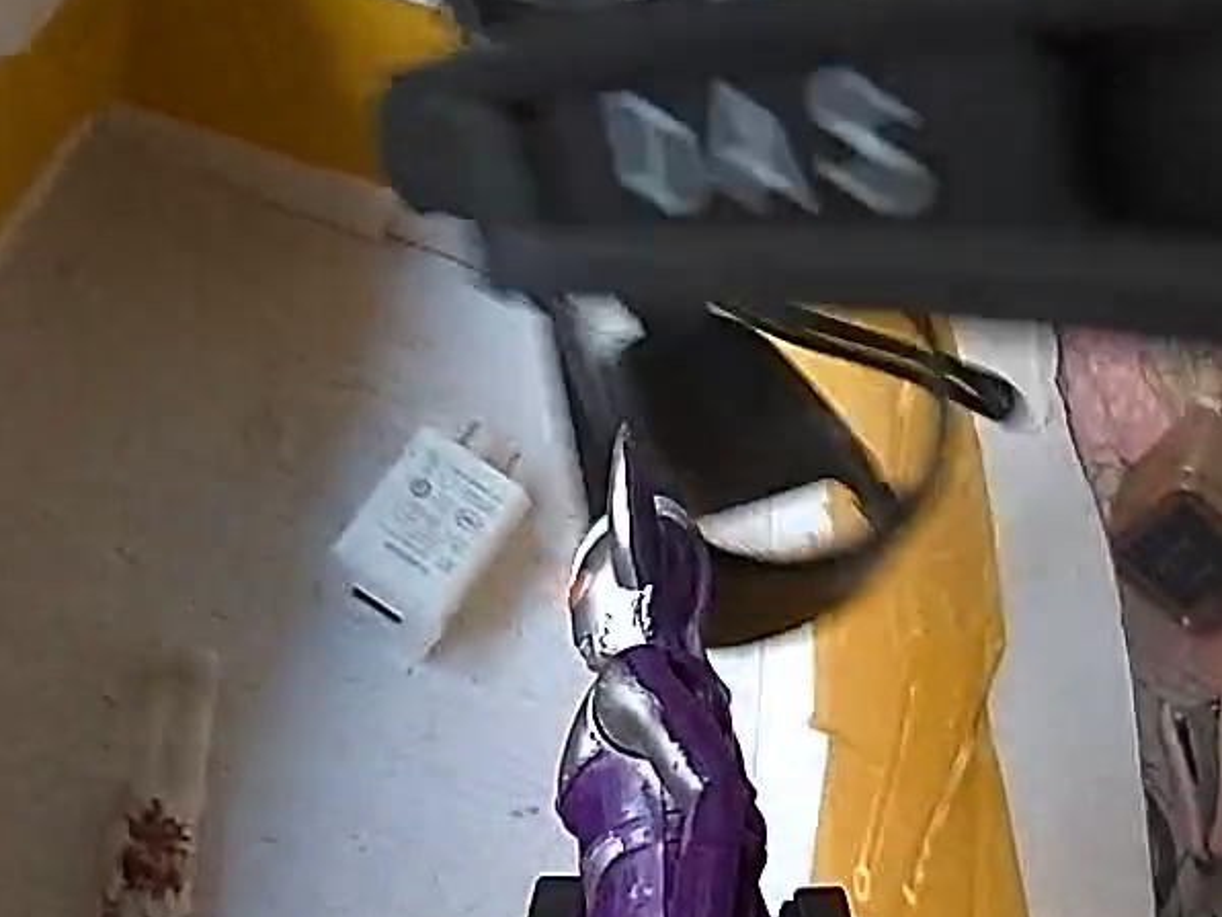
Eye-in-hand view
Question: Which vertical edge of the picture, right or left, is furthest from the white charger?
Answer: Right

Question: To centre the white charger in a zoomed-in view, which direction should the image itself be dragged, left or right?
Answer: Right

